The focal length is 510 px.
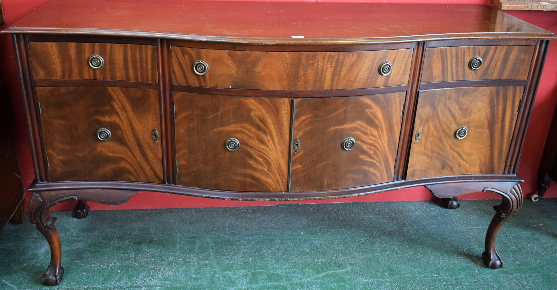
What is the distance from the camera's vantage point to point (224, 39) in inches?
61.6

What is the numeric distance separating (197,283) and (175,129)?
26.6 inches

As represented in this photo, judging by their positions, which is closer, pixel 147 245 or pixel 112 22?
pixel 112 22

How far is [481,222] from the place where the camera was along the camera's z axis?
8.21 feet

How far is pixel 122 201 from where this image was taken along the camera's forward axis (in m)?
1.88

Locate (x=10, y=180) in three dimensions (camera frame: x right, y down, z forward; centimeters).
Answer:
(-119, 16, 226)

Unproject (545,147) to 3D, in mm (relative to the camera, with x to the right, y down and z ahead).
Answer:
(1372, 14, 2600)

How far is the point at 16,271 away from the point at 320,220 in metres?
1.35

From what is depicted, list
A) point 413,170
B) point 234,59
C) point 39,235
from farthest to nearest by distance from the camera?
point 39,235
point 413,170
point 234,59

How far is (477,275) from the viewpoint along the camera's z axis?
2.14m

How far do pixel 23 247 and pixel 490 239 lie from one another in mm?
2011

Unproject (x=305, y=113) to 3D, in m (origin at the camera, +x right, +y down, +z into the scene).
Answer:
(0.09, -0.11, 1.71)

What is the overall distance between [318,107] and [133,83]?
620mm

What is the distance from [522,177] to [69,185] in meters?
2.24

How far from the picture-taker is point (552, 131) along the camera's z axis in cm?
255

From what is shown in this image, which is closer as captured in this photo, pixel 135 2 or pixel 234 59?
pixel 234 59

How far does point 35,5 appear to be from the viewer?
2.08 meters

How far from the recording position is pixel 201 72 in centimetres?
163

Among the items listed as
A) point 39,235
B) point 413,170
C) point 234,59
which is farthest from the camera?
point 39,235

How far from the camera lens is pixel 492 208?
2.62 m

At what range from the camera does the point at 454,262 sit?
2209 mm

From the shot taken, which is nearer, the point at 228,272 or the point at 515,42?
the point at 515,42

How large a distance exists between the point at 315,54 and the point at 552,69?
1442 millimetres
